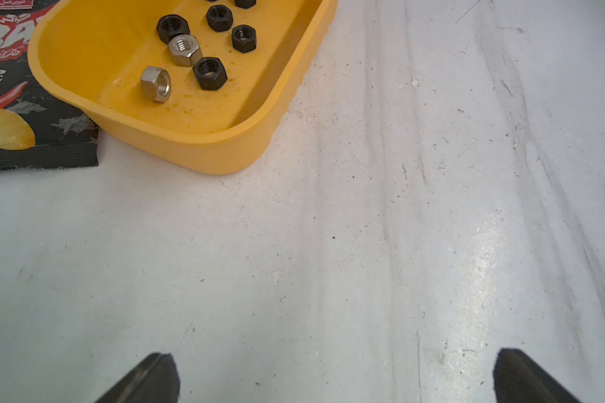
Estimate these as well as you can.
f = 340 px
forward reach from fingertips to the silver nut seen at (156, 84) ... 190 millimeters
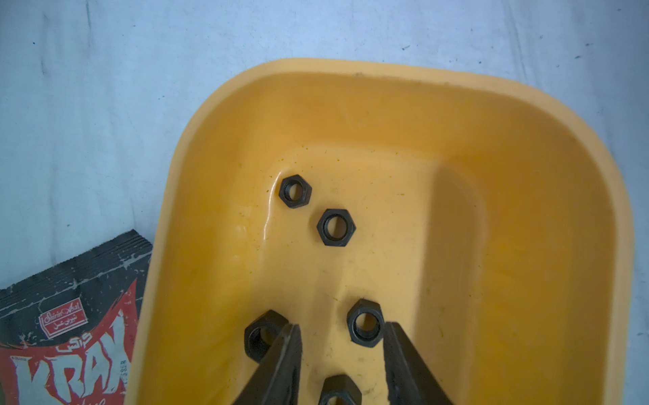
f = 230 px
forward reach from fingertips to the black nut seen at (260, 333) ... 24 millimeters
